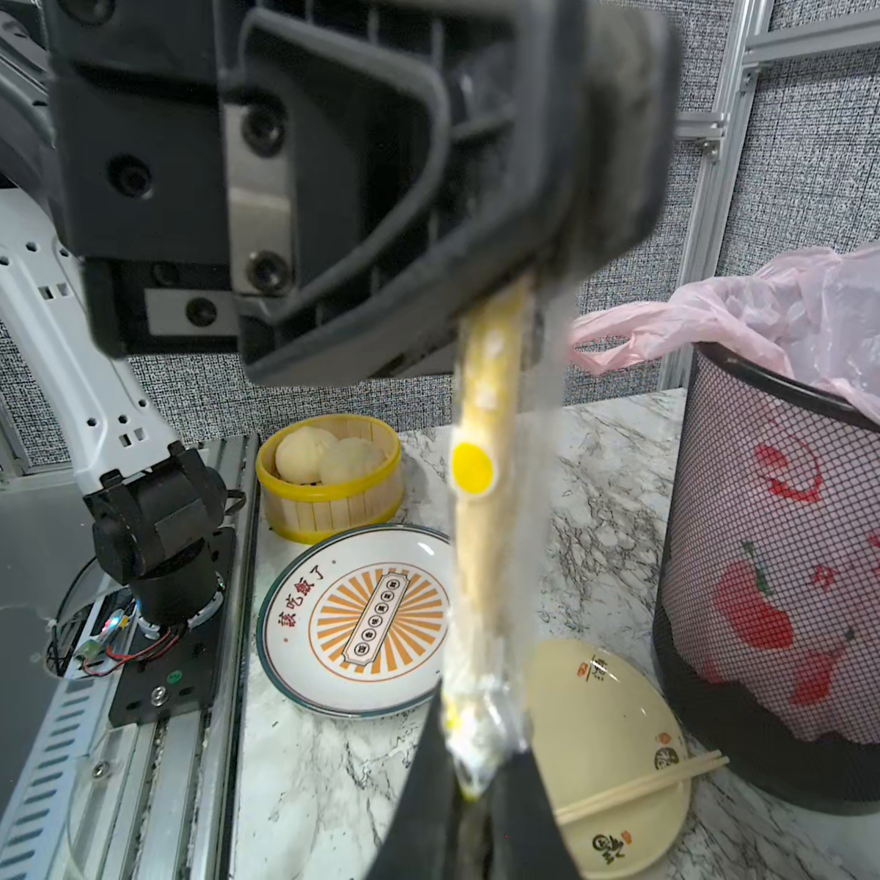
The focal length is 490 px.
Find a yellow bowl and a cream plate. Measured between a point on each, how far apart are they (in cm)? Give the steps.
Yellow bowl: at (309, 511), depth ≈ 52.2 cm
Cream plate: at (353, 621), depth ≈ 44.8 cm
Difference in the image plane ≈ 10.4 cm
Depth difference = 52.2 − 44.8 = 7.4 cm
Distance = √(difference in the image plane² + depth difference²) = √(10.4² + 7.4²) = 12.8 cm
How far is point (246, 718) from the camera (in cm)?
37.8
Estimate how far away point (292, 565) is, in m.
0.484
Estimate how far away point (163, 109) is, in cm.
8.4
